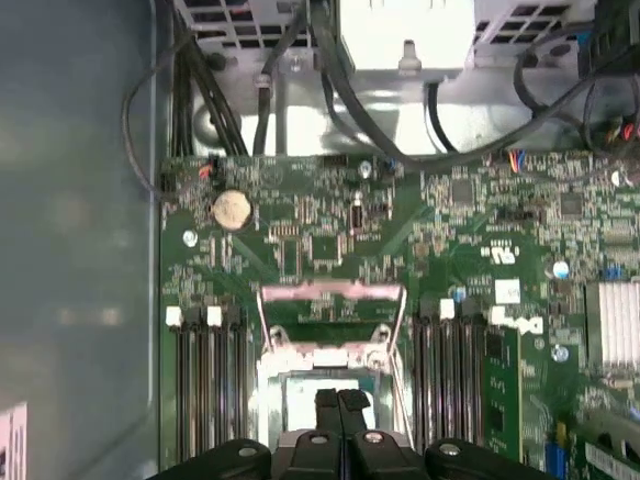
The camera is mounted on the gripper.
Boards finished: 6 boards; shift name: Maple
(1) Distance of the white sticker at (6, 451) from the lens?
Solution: It's 0.120 m away.
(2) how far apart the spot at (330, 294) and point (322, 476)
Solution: My estimate is 0.139 m.
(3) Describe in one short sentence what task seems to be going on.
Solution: A robot seems to be working on the CPU socket of a computer motherboard.
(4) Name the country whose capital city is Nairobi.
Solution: Kenya
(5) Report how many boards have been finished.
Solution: 6 boards
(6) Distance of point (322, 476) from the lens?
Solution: The camera is 0.093 m from point (322, 476).
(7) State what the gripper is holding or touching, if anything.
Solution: The black gripper's fingers are closed over the CPU socket, and no held object is clearly visible.
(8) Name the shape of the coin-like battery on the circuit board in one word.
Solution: Round
